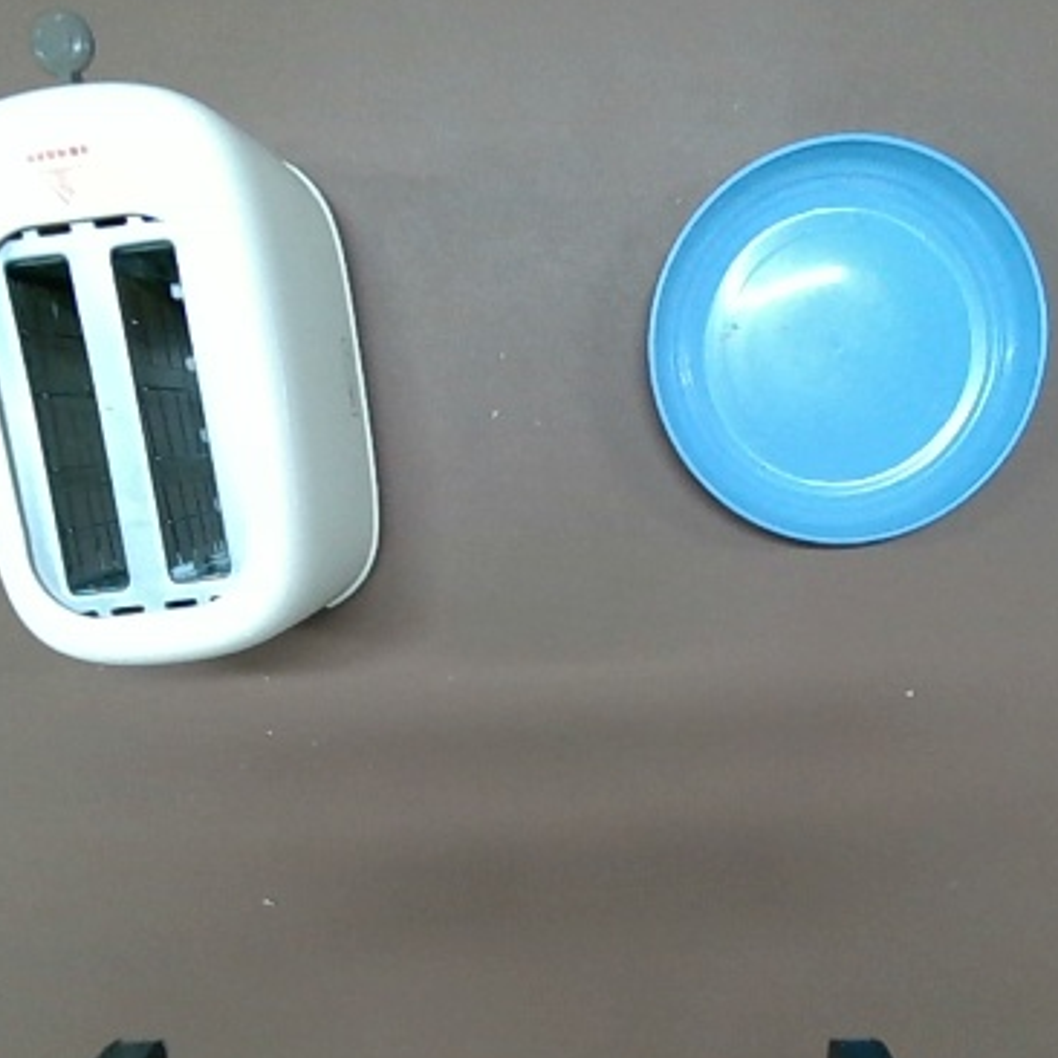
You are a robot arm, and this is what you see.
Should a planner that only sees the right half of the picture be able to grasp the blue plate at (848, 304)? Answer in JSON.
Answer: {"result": "yes"}
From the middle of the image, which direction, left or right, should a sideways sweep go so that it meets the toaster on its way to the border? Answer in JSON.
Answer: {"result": "left"}
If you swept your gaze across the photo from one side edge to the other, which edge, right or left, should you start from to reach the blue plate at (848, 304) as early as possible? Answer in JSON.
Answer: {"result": "right"}
